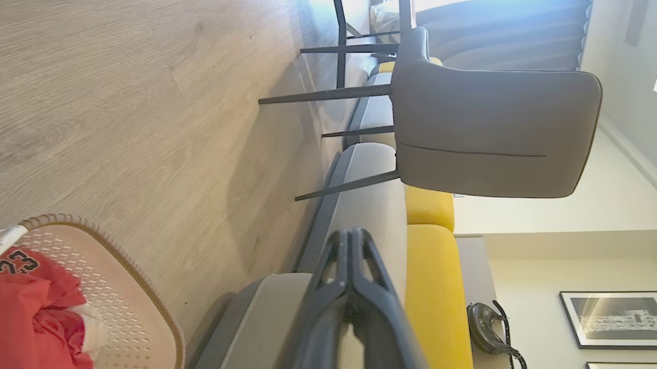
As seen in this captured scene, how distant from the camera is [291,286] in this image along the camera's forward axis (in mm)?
751

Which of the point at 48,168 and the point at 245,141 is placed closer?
the point at 48,168

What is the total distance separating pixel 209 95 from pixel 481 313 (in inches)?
75.86

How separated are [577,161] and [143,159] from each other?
41.22 inches

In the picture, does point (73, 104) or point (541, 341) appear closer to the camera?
point (73, 104)

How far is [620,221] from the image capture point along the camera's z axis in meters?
2.338

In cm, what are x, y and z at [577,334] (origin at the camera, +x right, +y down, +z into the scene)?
(171.2, 103.5, 211.0)

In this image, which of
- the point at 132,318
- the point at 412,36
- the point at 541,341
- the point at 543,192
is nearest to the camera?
the point at 132,318

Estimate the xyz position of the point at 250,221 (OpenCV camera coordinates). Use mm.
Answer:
(-220, 105, 978)

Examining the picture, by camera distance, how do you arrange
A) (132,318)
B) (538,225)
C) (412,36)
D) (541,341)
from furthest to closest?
(538,225) > (541,341) > (412,36) > (132,318)

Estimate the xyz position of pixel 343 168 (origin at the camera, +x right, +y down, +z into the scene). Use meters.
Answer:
(0.077, -0.085, 1.702)

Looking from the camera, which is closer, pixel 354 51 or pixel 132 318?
pixel 132 318

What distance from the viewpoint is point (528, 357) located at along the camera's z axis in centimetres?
207.9

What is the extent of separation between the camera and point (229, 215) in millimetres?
882

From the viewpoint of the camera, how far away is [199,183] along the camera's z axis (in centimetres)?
78.2

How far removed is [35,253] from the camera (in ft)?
1.299

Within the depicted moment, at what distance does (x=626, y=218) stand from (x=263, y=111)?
283.5 cm

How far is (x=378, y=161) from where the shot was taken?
172.2 cm

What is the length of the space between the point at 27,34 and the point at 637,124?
13.773 feet

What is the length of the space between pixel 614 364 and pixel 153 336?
2.698m

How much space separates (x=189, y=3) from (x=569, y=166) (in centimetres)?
105.7

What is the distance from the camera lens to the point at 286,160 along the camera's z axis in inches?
48.72

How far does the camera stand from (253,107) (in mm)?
1038
